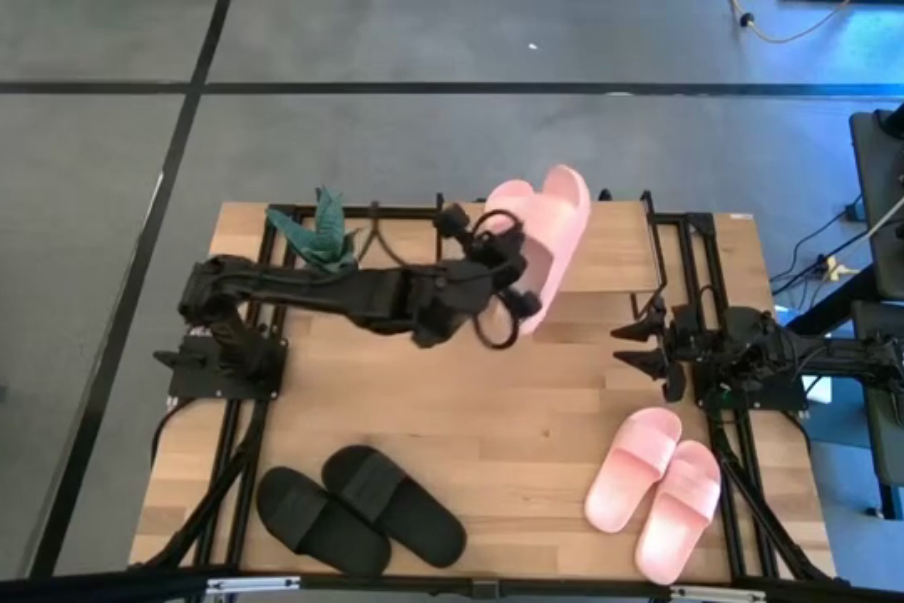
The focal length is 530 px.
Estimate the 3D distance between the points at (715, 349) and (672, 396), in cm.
10.9
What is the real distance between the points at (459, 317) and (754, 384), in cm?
61.4
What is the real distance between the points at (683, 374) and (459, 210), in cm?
43.4
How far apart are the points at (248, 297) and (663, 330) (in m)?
0.64
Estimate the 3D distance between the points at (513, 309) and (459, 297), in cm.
16.7
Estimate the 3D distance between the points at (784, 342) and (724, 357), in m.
0.10
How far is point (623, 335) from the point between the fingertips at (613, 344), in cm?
3.0
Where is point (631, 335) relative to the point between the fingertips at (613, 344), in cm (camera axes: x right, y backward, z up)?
3.7, -1.9, 1.3
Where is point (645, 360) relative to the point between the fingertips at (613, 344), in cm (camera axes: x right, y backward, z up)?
4.5, 2.7, -2.5
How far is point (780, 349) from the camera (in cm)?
85.3
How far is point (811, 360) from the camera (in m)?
0.87
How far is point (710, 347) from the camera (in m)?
0.86
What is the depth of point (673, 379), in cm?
81.0
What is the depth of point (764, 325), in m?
0.79
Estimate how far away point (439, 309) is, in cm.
58.8
